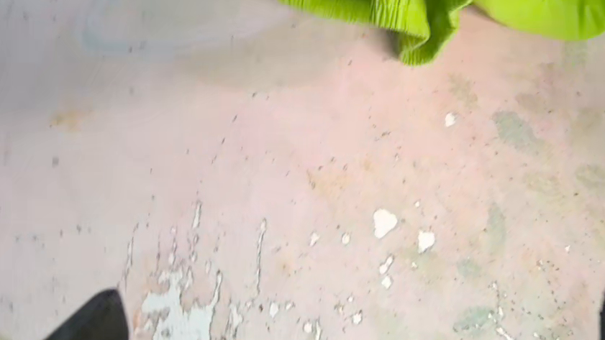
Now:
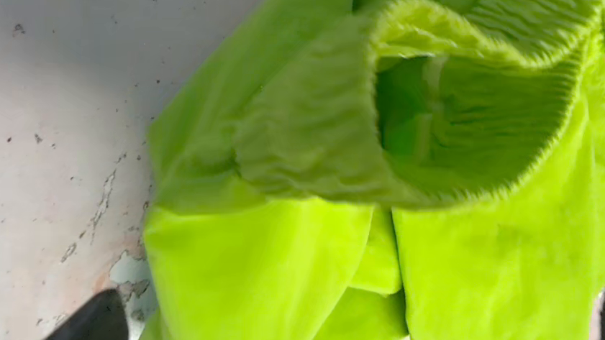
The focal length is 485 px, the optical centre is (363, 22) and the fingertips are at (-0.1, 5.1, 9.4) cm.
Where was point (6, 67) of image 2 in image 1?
[51, 188]
